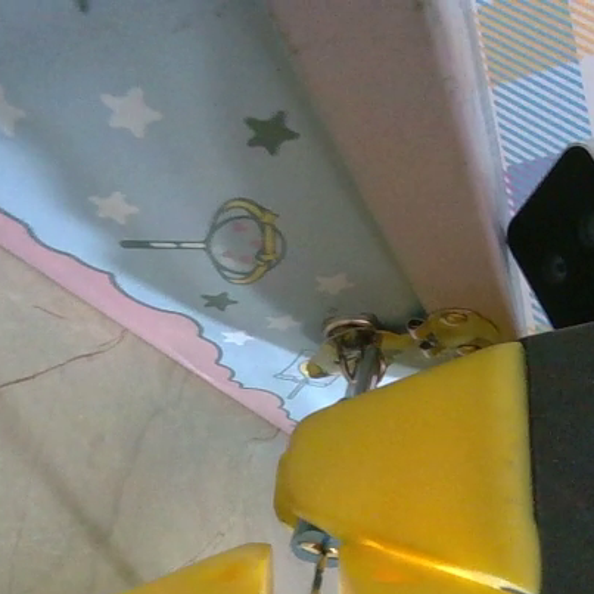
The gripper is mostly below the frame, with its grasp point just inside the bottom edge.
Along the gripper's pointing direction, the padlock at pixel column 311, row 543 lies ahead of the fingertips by 1.1cm.
